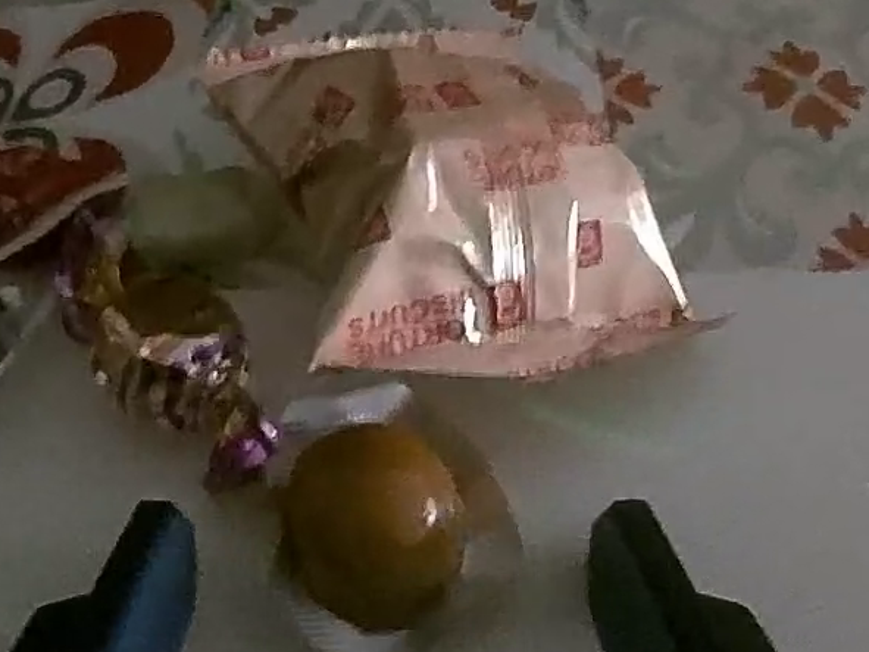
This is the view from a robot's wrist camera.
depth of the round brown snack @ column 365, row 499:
4.6 inches
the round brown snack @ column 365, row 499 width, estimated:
0.9 inches
